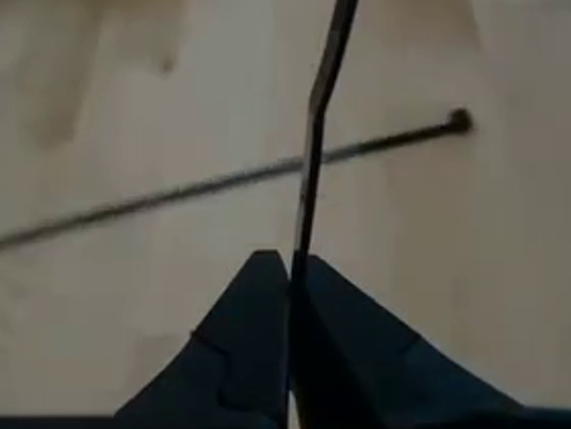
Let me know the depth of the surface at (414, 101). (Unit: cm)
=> approximately 26.6 centimeters
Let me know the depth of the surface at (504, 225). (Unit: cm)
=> approximately 22.9 centimeters
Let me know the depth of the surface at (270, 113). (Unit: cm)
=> approximately 27.4 centimeters
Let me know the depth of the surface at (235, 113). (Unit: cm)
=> approximately 27.8 centimeters
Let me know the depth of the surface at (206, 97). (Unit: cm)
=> approximately 28.6 centimeters
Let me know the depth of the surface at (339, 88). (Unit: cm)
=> approximately 27.6 centimeters
